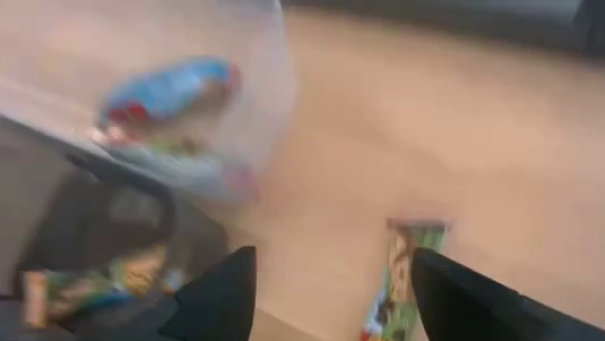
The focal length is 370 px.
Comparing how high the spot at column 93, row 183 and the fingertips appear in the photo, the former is higher.
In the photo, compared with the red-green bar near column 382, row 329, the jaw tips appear higher.
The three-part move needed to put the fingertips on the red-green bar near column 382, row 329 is 3.7 centimetres to the right, 10.1 centimetres down and 9.2 centimetres forward.
